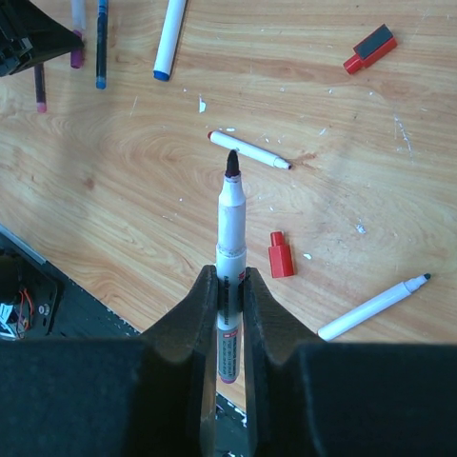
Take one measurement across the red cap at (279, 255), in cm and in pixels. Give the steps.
Physical size ≈ 3.3 cm
Edge pixels: (276, 231), (283, 276)
Size in the image = √((283 - 276)² + (276 - 231)²) = 46 px
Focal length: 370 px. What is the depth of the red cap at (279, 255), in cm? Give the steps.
Depth = focal length × physical size / size in the image = 370 × 3.3 / 46 = 26.5 cm
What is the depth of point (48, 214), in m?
0.47
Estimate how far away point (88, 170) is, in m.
0.43
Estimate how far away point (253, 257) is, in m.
0.29
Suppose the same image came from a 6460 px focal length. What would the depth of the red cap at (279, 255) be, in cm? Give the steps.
Depth = focal length × physical size / size in the image = 6460 × 3.3 / 46 = 463.4 cm
